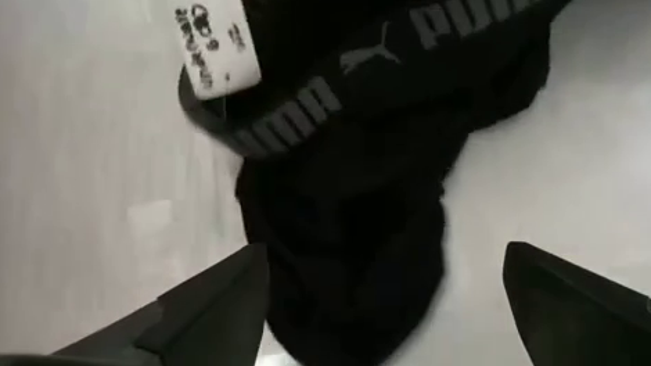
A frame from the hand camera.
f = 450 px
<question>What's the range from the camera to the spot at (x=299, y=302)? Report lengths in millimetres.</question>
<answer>Somewhere near 223 millimetres.</answer>
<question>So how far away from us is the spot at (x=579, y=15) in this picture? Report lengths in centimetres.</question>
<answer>Maybe 29.3 centimetres.</answer>
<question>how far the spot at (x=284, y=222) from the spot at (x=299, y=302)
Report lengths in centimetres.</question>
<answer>It's about 4.2 centimetres.</answer>
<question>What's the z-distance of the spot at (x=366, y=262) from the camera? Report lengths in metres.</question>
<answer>Estimated at 0.226 metres.</answer>
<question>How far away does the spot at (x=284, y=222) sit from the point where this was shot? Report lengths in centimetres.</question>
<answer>23.6 centimetres.</answer>
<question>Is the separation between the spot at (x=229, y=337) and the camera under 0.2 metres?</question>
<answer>Yes.</answer>
